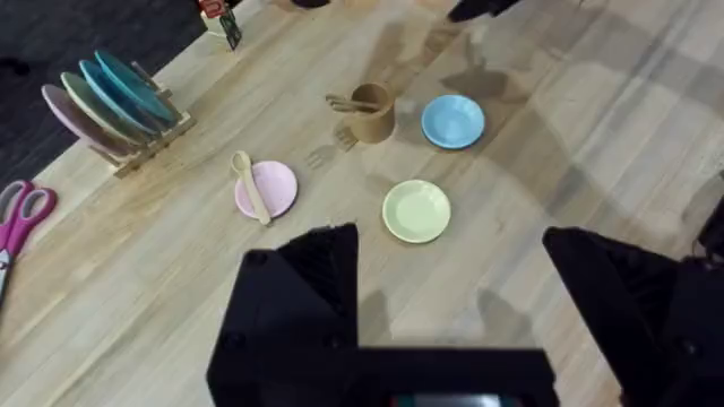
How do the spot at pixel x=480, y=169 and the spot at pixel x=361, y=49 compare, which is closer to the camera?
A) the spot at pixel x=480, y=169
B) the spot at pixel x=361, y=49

A

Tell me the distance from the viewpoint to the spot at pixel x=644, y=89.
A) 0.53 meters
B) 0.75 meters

A

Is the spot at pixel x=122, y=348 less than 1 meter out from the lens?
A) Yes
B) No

A

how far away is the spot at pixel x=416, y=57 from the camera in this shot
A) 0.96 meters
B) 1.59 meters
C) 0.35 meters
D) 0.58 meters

D

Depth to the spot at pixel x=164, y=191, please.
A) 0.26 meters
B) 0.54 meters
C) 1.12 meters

B

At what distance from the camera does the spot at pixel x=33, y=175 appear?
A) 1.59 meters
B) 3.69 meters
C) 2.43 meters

A

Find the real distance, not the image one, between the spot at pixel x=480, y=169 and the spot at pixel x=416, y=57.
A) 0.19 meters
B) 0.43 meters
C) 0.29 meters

A

